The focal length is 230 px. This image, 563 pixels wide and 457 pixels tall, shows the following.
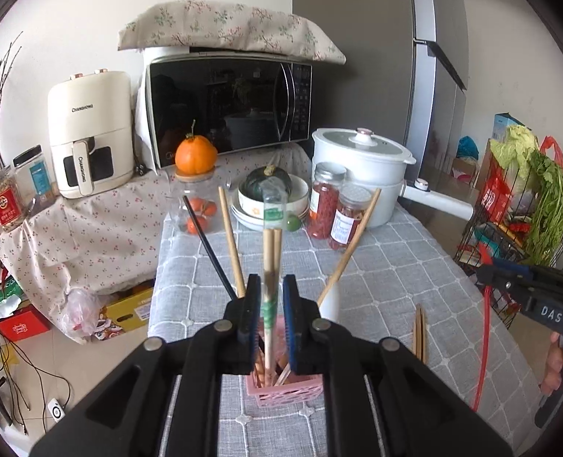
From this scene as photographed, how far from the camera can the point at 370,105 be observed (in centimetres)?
61.5

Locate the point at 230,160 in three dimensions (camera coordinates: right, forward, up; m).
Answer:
(-0.137, 0.581, 0.185)

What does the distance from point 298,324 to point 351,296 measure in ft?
0.949

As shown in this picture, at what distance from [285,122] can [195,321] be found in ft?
1.764

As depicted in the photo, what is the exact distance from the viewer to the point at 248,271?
0.372 m

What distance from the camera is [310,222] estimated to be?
0.452 m

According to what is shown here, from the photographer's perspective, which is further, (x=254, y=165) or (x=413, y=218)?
(x=254, y=165)

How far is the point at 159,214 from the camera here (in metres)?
0.521

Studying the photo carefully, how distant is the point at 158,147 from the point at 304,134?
16.49 inches

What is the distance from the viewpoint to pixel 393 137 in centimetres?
60.3

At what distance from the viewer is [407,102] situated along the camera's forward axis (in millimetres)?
514

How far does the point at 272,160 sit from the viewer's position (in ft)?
2.188

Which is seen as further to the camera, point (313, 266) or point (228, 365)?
point (313, 266)

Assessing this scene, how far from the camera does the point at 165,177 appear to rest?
19.38 inches

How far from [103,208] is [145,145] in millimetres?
184

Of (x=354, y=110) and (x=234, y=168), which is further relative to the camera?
(x=354, y=110)

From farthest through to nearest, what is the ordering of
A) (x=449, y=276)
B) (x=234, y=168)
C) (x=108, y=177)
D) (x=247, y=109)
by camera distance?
(x=234, y=168)
(x=247, y=109)
(x=108, y=177)
(x=449, y=276)

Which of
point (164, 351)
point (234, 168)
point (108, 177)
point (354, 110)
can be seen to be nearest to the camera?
point (164, 351)

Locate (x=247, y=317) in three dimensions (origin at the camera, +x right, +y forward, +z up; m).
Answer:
(-0.013, 0.086, -0.036)

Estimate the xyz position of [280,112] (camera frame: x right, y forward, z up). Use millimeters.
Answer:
(0, 559, 315)

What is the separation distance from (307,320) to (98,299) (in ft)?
1.921

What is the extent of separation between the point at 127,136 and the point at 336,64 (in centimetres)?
70.2

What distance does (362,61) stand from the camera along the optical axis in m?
0.555
